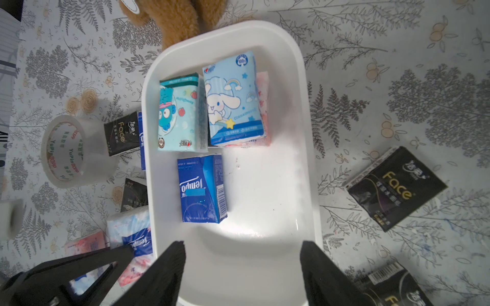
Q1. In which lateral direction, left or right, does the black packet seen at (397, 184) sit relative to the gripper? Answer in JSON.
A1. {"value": "right"}

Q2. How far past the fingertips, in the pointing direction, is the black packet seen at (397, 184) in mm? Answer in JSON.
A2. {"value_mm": 67}

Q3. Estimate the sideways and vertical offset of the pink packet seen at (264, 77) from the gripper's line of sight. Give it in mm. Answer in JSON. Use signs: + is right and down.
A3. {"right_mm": 21, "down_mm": -74}

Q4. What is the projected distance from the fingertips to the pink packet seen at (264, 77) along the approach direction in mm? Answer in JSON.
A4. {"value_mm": 132}

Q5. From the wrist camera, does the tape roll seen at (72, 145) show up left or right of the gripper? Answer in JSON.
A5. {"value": "left"}

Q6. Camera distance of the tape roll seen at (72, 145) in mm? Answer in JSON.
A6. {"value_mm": 284}

